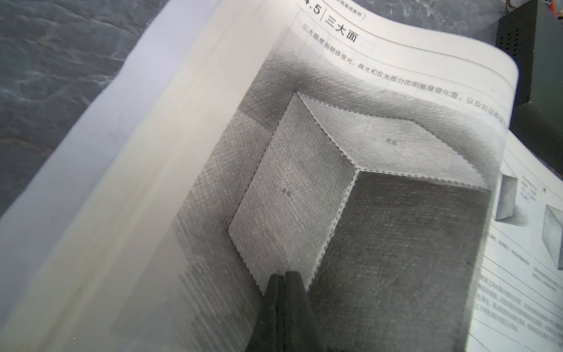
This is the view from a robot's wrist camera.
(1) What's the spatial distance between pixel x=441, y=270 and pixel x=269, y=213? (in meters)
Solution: 0.079
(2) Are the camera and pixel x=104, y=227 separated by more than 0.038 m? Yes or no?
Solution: Yes.
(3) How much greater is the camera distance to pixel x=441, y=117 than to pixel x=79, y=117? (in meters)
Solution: 0.028
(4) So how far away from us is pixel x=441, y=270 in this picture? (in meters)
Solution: 0.094
